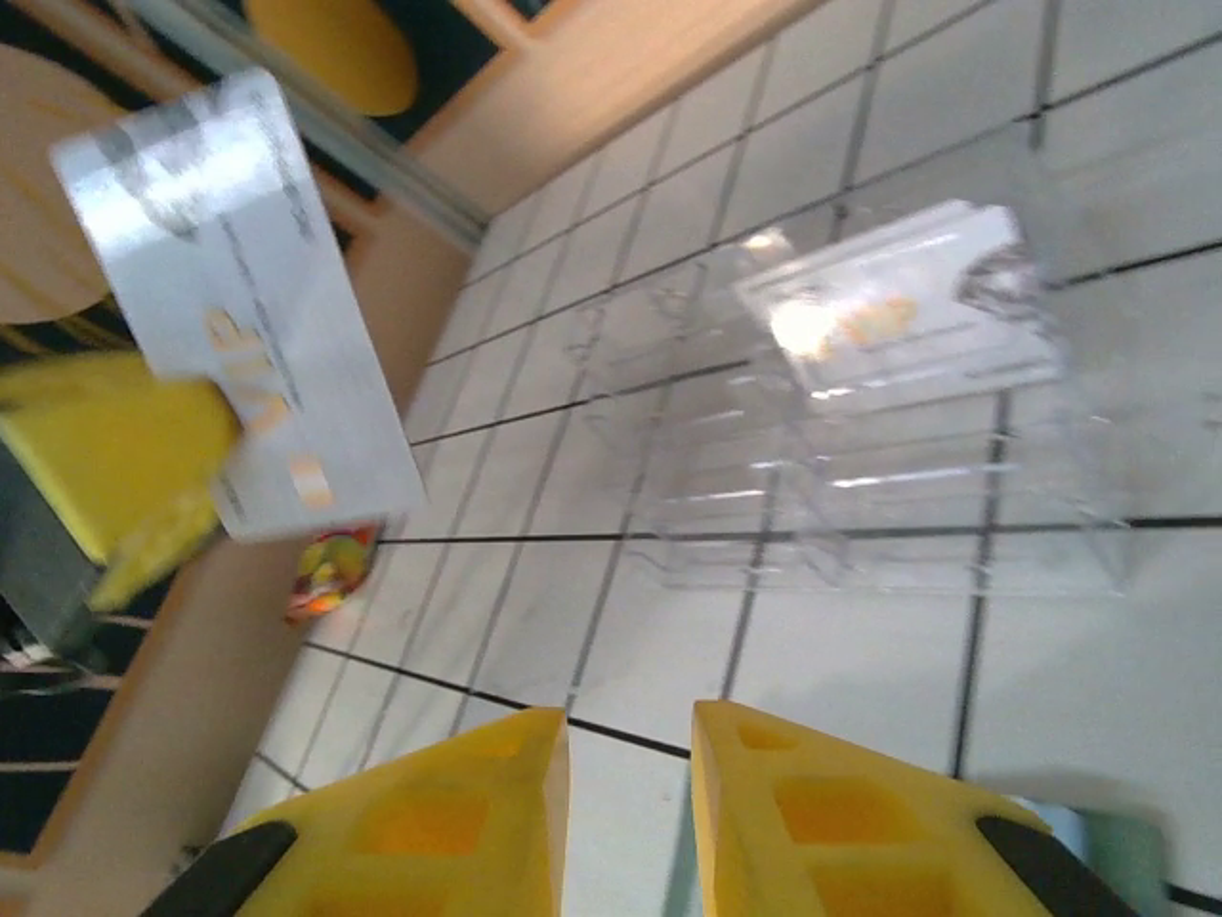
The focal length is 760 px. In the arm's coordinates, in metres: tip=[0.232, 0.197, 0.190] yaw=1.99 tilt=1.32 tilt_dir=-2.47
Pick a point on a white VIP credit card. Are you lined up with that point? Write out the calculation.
White VIP credit card: at (197, 201)
Spot straight below the gripper: below the picture
Gap right in the picture ≈ -0.039 m
Gap up in the picture ≈ 0.095 m
Picture right, in the arm's axes = (cos(yaw), sin(yaw)) = (cos(1.99), sin(1.99)) = (-0.407, 0.913)
Picture up, in the arm's axes = (-sin(yaw), cos(yaw)) = (-0.913, -0.407)
Move = gap right × picture right + gap up × picture up = -0.039 × (-0.407, 0.913) + 0.095 × (-0.913, -0.407) = (-0.071, -0.074) m
New position = tip + move = (0.232, 0.197) + (-0.071, -0.074) = (0.161, 0.123) m
Distance to move = √((-0.071)² + (-0.074)²) = 0.103 m
Lined up (within 0.02 m)? 0.103 ≥ 0.02, so no
